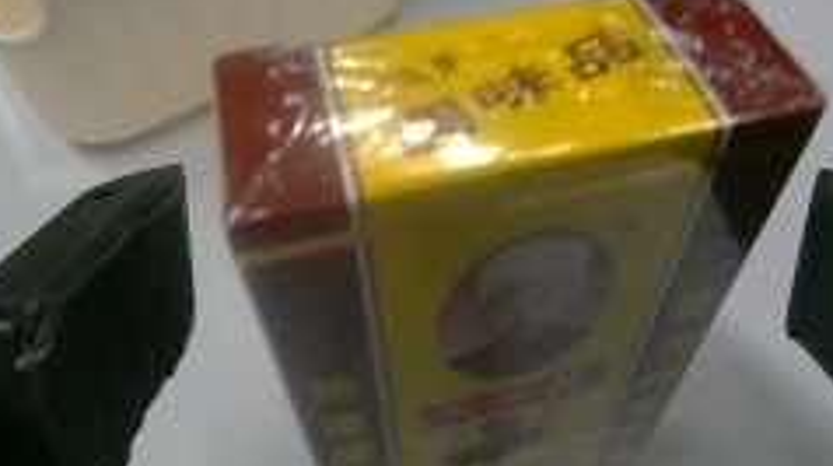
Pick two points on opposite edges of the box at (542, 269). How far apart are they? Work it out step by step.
Physical size ~ 5.8 cm
Opposite edges: (262, 316), (759, 233)
Size in the image = sqrt((759 - 262)**2 + (316 - 233)**2) = 504 px
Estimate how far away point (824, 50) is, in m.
0.265
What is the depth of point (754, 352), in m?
0.189
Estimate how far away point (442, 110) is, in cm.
7.6
